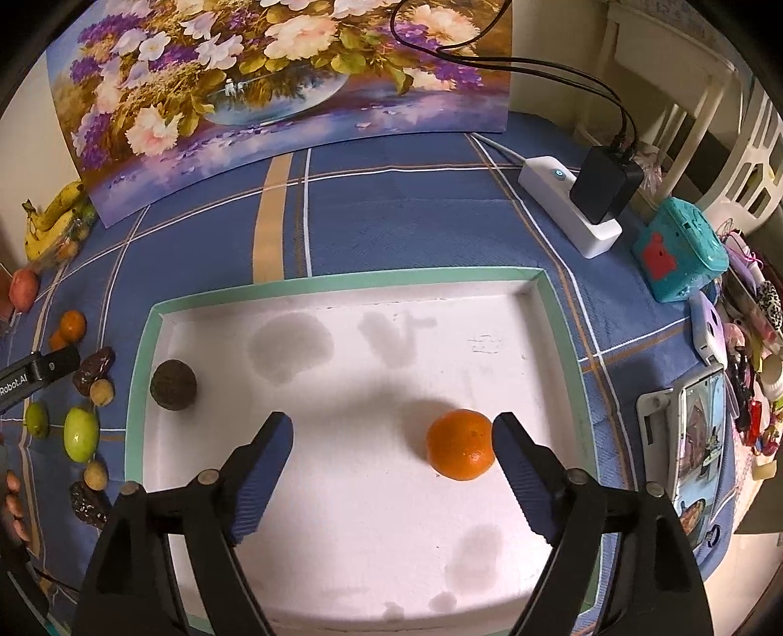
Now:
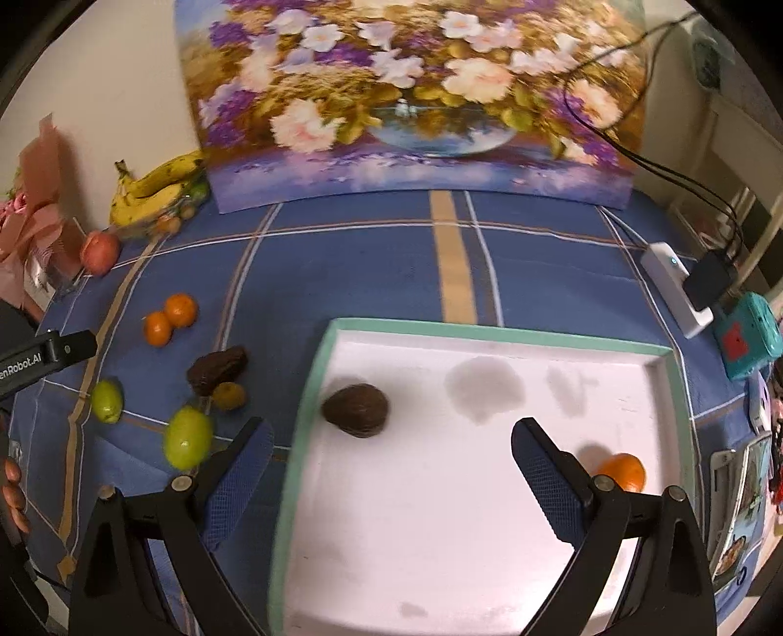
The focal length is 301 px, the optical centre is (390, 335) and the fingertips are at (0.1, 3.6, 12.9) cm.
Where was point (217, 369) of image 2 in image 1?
[93, 371]
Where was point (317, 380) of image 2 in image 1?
[145, 364]
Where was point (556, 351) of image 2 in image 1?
[374, 293]
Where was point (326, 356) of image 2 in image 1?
[151, 341]
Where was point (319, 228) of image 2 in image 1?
[171, 221]
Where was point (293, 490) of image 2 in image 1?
[129, 469]
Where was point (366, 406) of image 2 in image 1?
[167, 381]
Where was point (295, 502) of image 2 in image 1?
[130, 480]
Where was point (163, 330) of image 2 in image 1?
[63, 347]
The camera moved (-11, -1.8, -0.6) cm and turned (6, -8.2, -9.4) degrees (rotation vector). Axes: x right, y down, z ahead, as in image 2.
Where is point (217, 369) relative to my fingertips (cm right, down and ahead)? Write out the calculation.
Match in image 1: (93, 371)
Lens distortion: too large to triangulate
Depth ≈ 20.5 cm
Right of the camera ≈ -13.4 cm
Down from the camera ≈ 2.7 cm
Offset = (right, down, depth) - fingertips = (-13.4, 2.7, 20.5) - (0.1, 3.6, 12.9) = (-13.5, -0.9, 7.6) cm
Between the fingers? no
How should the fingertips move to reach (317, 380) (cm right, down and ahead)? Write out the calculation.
Match in image 1: (145, 364)
Lens distortion: too large to triangulate
Depth ≈ 19.3 cm
Right of the camera ≈ -4.8 cm
Down from the camera ≈ 3.0 cm
Offset = (right, down, depth) - fingertips = (-4.8, 3.0, 19.3) - (0.1, 3.6, 12.9) = (-4.9, -0.6, 6.4) cm
Between the fingers? no
